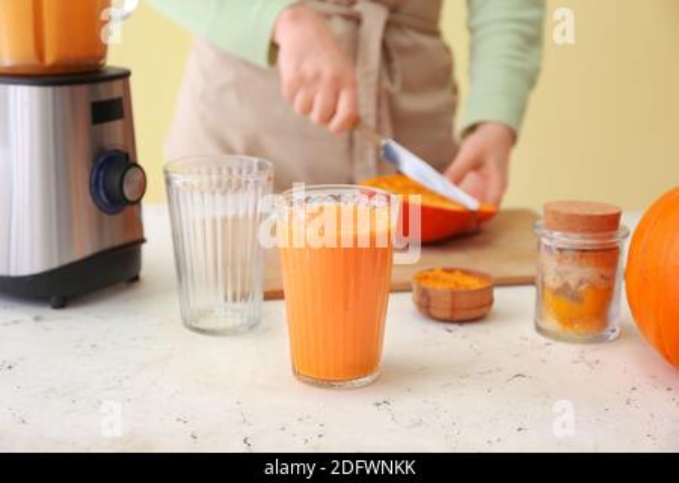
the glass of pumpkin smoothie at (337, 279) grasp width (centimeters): 7.3
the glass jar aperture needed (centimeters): 6.3
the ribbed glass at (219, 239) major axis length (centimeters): 13.9
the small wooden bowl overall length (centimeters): 6.3
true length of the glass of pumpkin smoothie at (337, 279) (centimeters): 14.0
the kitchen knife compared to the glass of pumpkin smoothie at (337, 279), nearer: glass of pumpkin smoothie
